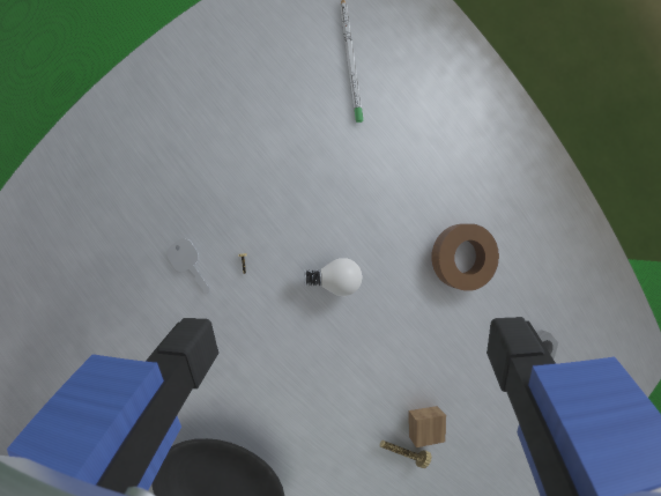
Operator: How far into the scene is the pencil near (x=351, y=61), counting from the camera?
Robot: 33.0 cm
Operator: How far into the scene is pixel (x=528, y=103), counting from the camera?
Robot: 36.0 cm
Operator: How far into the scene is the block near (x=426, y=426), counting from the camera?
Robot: 33.5 cm
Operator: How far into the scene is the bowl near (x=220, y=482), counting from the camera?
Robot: 33.2 cm
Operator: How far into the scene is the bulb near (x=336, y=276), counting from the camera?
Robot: 31.2 cm
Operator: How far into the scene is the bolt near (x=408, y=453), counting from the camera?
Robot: 34.5 cm
